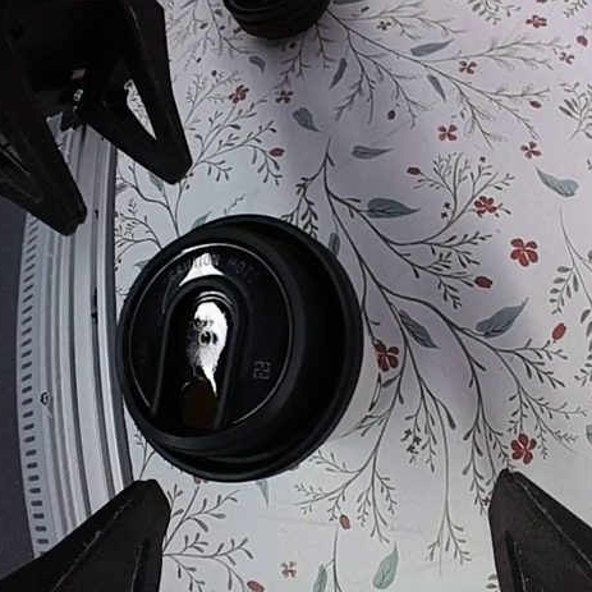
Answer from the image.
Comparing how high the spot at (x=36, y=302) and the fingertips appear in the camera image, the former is higher.
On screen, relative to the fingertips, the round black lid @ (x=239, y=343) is higher.
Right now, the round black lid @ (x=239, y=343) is 49 mm from the gripper tips.
